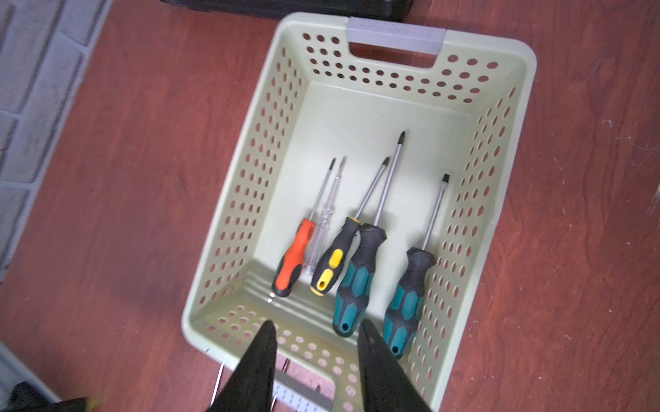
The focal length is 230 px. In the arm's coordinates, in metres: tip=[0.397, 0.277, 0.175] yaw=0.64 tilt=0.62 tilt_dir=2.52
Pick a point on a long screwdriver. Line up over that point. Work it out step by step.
Long screwdriver: at (289, 266)
Where the gripper would land: (352, 276)
Offset right in the image ≈ -0.067 m
Offset up in the image ≈ 0.006 m
Image right, in the arm's axes = (cos(yaw), sin(yaw)) = (cos(0.64), sin(0.64)) = (0.802, 0.597)
Image up, in the arm's axes = (-sin(yaw), cos(yaw)) = (-0.597, 0.802)
Move = offset right * image right + offset up * image up = -0.067 * (0.802, 0.597) + 0.006 * (-0.597, 0.802) = (-0.057, -0.035) m
Goal = tip + move = (0.397, 0.277) + (-0.057, -0.035) = (0.340, 0.242) m
Length of the move = sqrt((-0.057)^2 + (-0.035)^2) = 0.067 m
Lined up to begin with (within 0.02 m)? 0.067 >= 0.02, so no
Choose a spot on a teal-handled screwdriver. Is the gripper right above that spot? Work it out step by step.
Teal-handled screwdriver: at (351, 301)
Where the gripper would land: (352, 276)
Offset right in the image ≈ -0.001 m
Offset up in the image ≈ -0.022 m
Image right, in the arm's axes = (cos(yaw), sin(yaw)) = (cos(0.64), sin(0.64)) = (0.802, 0.597)
Image up, in the arm's axes = (-sin(yaw), cos(yaw)) = (-0.597, 0.802)
Move = offset right * image right + offset up * image up = -0.001 * (0.802, 0.597) + (-0.022) * (-0.597, 0.802) = (0.012, -0.018) m
Goal = tip + move = (0.397, 0.277) + (0.012, -0.018) = (0.409, 0.259) m
Length of the move = sqrt(0.012^2 + (-0.018)^2) = 0.022 m
Lined up (within 0.02 m)? 0.022 >= 0.02, so no
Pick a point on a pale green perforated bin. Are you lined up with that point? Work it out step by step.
Pale green perforated bin: at (335, 105)
Where the gripper would land: (352, 276)
Offset right in the image ≈ -0.021 m
Offset up in the image ≈ 0.183 m
Image right, in the arm's axes = (cos(yaw), sin(yaw)) = (cos(0.64), sin(0.64)) = (0.802, 0.597)
Image up, in the arm's axes = (-sin(yaw), cos(yaw)) = (-0.597, 0.802)
Move = offset right * image right + offset up * image up = -0.021 * (0.802, 0.597) + 0.183 * (-0.597, 0.802) = (-0.126, 0.134) m
Goal = tip + move = (0.397, 0.277) + (-0.126, 0.134) = (0.271, 0.411) m
Length of the move = sqrt((-0.126)^2 + 0.134^2) = 0.184 m
Lined up (within 0.02 m)? 0.184 >= 0.02, so no
